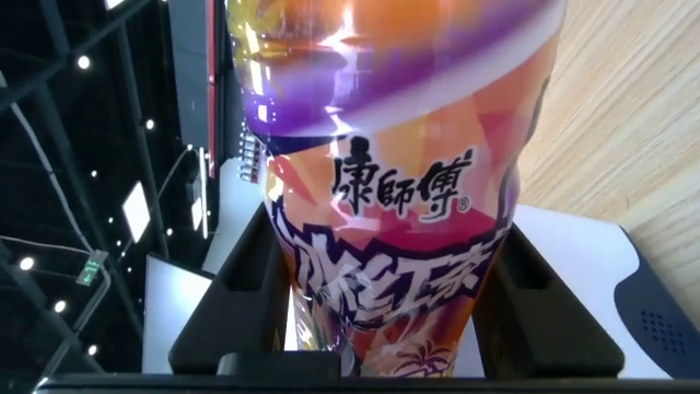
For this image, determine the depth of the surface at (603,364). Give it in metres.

0.064 metres

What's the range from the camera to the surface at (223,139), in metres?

2.164 metres

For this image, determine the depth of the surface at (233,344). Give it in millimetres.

68 millimetres

